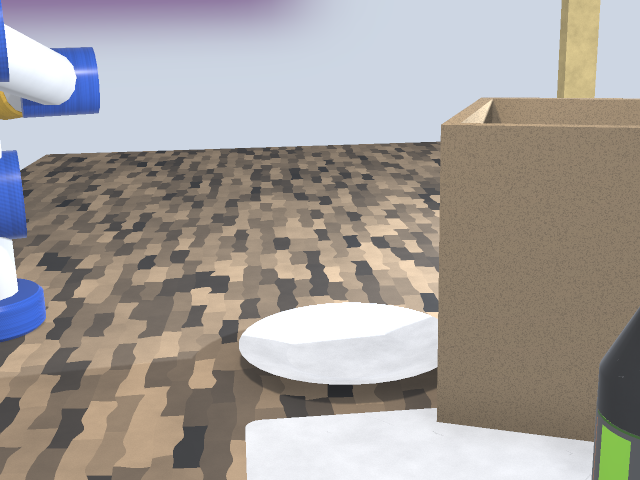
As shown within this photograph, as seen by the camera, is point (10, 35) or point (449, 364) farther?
point (10, 35)

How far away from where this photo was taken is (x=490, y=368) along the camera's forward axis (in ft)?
1.946

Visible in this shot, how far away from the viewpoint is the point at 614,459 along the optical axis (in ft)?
1.226

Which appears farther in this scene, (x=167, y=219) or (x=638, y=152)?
(x=167, y=219)

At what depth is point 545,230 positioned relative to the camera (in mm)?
556

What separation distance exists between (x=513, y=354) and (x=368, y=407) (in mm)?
125

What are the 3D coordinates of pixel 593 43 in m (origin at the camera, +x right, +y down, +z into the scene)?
(1.089, -0.782, 3.311)

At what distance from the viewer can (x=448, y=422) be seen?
24.18 inches

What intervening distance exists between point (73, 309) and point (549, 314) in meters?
0.523

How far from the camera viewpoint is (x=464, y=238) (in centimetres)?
57.5

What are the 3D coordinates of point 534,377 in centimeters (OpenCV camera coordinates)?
(15.1, 9.7, 58.5)

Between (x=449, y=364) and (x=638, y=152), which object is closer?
(x=638, y=152)

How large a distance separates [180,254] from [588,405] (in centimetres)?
63.3

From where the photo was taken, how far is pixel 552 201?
55.0 centimetres

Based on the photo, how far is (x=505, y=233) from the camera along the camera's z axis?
0.566 m

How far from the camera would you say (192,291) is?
0.932 metres

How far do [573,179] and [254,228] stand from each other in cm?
71.7

